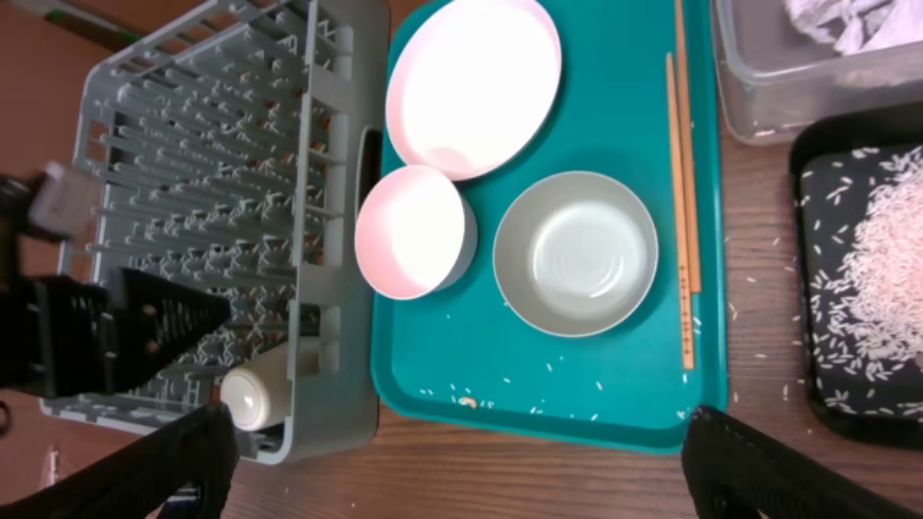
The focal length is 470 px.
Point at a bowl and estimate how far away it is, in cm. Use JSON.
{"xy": [414, 224], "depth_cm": 45.3}
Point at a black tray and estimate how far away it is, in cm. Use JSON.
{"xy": [883, 129], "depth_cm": 27.9}
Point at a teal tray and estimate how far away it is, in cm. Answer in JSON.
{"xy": [453, 343], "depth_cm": 42.8}
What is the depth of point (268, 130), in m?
0.552
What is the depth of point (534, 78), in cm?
41.2
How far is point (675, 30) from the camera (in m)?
0.364
